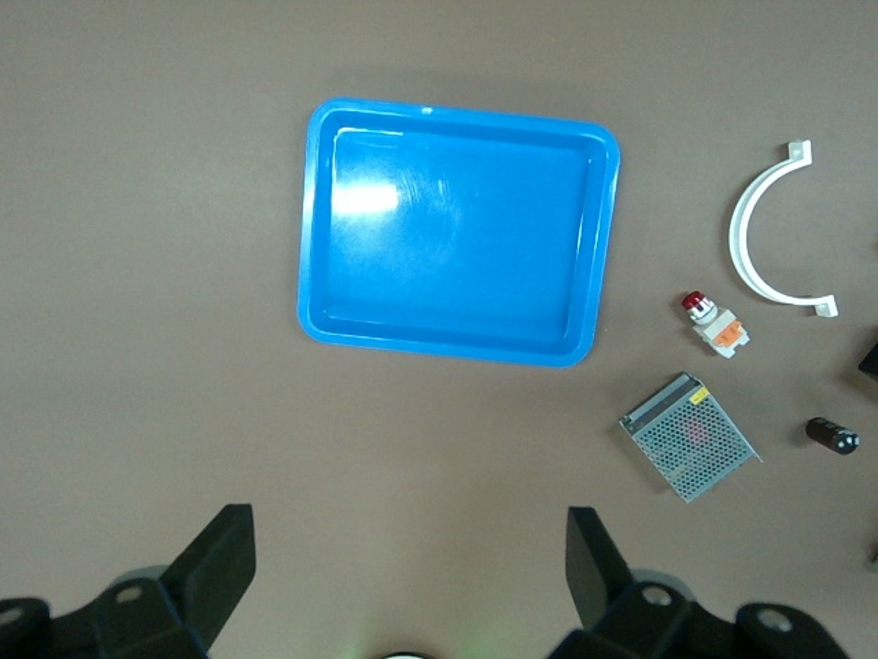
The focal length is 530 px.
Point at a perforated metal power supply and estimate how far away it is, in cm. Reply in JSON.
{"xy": [687, 435], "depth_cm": 60.0}
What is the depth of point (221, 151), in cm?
59.3
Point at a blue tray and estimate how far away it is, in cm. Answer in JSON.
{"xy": [456, 225], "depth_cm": 60.2}
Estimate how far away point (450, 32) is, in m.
0.568
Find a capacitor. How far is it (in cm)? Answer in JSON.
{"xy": [827, 433], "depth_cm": 60.2}
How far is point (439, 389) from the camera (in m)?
0.636
